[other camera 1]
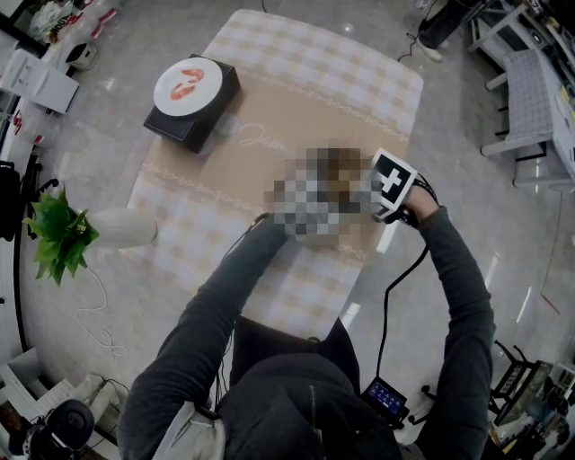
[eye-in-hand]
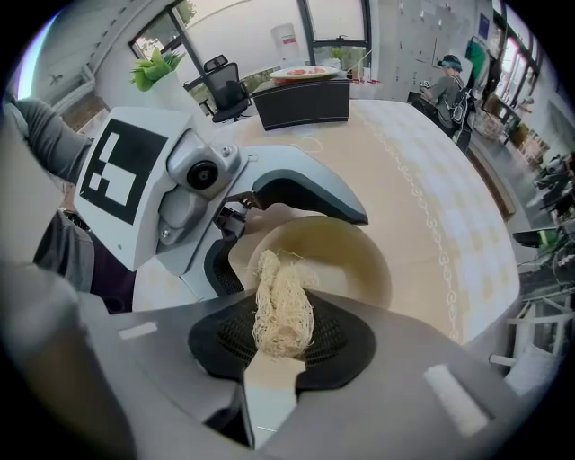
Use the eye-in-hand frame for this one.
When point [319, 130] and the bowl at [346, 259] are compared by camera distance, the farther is point [319, 130].
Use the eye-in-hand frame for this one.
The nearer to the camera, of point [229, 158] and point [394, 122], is point [229, 158].
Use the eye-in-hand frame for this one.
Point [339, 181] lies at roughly one hundred fourteen millimetres from the camera.
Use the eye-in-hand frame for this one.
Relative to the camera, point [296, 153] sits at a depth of one hundred eleven millimetres.
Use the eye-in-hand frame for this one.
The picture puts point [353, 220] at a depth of one hundred seventeen millimetres.
